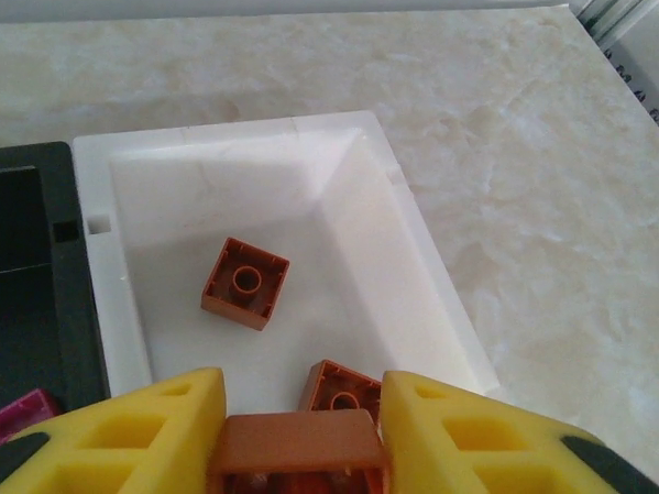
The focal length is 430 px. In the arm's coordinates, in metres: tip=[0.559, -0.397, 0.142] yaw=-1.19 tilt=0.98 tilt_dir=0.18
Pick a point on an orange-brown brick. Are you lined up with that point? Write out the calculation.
Orange-brown brick: pixel (296, 445)
Going straight down, the gripper lands at: (303, 391)
Gap right in the picture: about -0.003 m
Gap up in the picture: about -0.011 m
Picture right, in the arm's axes = (cos(yaw), sin(yaw)) = (cos(-1.19), sin(-1.19)) = (0.372, -0.928)
Picture up, in the arm's axes = (-sin(yaw), cos(yaw)) = (0.928, 0.372)
Move = gap right * picture right + gap up * picture up = -0.003 * (0.372, -0.928) + (-0.011) * (0.928, 0.372) = (-0.011, -0.001) m
Target = tip + move = (0.559, -0.397) + (-0.011, -0.001) = (0.548, -0.398) m
Distance to move = sqrt((-0.011)^2 + (-0.001)^2) = 0.011 m
Lined up (within 0.02 m)? 0.011 < 0.02, so yes
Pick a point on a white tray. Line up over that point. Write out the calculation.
White tray: pixel (230, 131)
Going straight down, the gripper lands at: (303, 391)
Gap right in the picture: about -0.019 m
Gap up in the picture: about 0.098 m
Picture right, in the arm's axes = (cos(yaw), sin(yaw)) = (cos(-1.19), sin(-1.19)) = (0.372, -0.928)
Picture up, in the arm's axes = (-sin(yaw), cos(yaw)) = (0.928, 0.372)
Move = gap right * picture right + gap up * picture up = -0.019 * (0.372, -0.928) + 0.098 * (0.928, 0.372) = (0.084, 0.054) m
Target = tip + move = (0.559, -0.397) + (0.084, 0.054) = (0.643, -0.343) m
Distance to move = sqrt(0.084^2 + 0.054^2) = 0.100 m
Lined up already (within 0.02 m)? 0.100 >= 0.02, so no
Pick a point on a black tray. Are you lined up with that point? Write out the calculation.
Black tray: pixel (10, 252)
Going straight down, the gripper lands at: (303, 391)
Gap right in the picture: about -0.100 m
Gap up in the picture: about 0.064 m
Picture right, in the arm's axes = (cos(yaw), sin(yaw)) = (cos(-1.19), sin(-1.19)) = (0.372, -0.928)
Picture up, in the arm's axes = (-sin(yaw), cos(yaw)) = (0.928, 0.372)
Move = gap right * picture right + gap up * picture up = -0.100 * (0.372, -0.928) + 0.064 * (0.928, 0.372) = (0.022, 0.117) m
Target = tip + move = (0.559, -0.397) + (0.022, 0.117) = (0.581, -0.280) m
Distance to move = sqrt(0.022^2 + 0.117^2) = 0.119 m
Lined up (within 0.02 m)? 0.119 >= 0.02, so no
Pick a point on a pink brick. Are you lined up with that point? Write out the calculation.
Pink brick: pixel (6, 423)
Going straight down, the gripper lands at: (303, 391)
Gap right in the picture: about -0.082 m
Gap up in the picture: about -0.001 m
Picture right, in the arm's axes = (cos(yaw), sin(yaw)) = (cos(-1.19), sin(-1.19)) = (0.372, -0.928)
Picture up, in the arm's axes = (-sin(yaw), cos(yaw)) = (0.928, 0.372)
Move = gap right * picture right + gap up * picture up = -0.082 * (0.372, -0.928) + (-0.001) * (0.928, 0.372) = (-0.031, 0.076) m
Target = tip + move = (0.559, -0.397) + (-0.031, 0.076) = (0.528, -0.321) m
Distance to move = sqrt((-0.031)^2 + 0.076^2) = 0.082 m
Lined up (within 0.02 m)? 0.082 >= 0.02, so no
